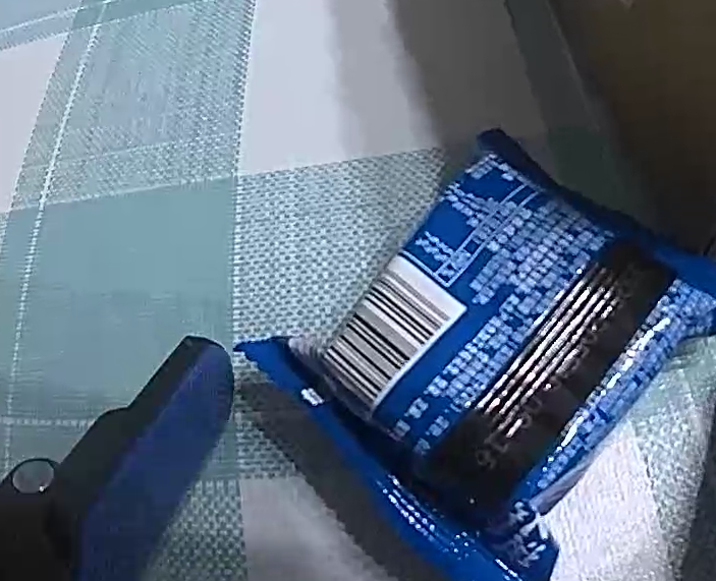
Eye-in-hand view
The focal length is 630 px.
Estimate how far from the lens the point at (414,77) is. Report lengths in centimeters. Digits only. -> 19.1
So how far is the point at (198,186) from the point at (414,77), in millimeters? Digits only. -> 76
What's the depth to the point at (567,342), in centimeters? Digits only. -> 11.3
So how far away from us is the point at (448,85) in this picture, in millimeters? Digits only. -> 188
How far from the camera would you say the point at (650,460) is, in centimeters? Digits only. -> 13.1
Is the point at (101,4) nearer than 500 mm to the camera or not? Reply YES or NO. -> YES
